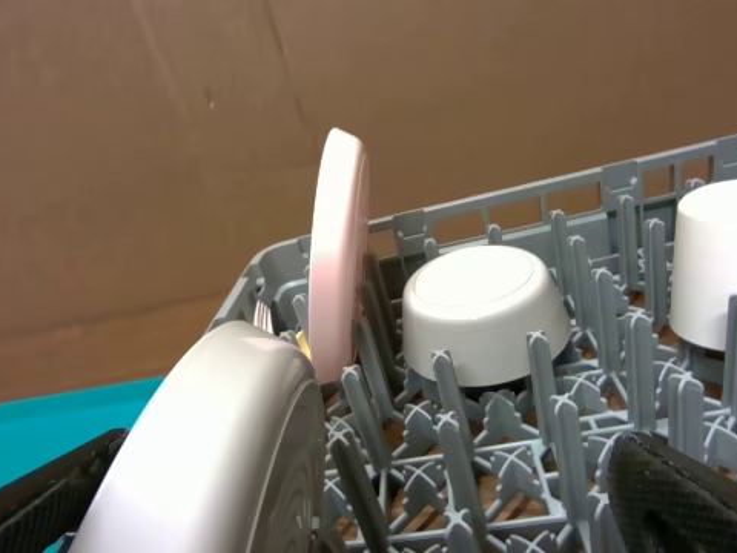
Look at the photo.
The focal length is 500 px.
**Pick the farther one: the spot at (390, 326) or the spot at (375, 115).**
The spot at (375, 115)

**Which object, the spot at (482, 314) or the spot at (536, 530), has more distance to the camera?**
The spot at (482, 314)

**Say how far the spot at (536, 530) is from the spot at (482, 314). A rough figure will do. Write numbers in words.**
Five inches

**Could you estimate how far the spot at (172, 183) is from the camera? A rough figure will do. Write numbers in words.**
Twenty-five inches

**distance camera the spot at (591, 512)
A rough figure will do. Write numbers in words.**
Ten inches

**Quick check: how far is the spot at (591, 512) from the spot at (375, 115)? A rough figure will do. Write numbers in words.**
Eighteen inches

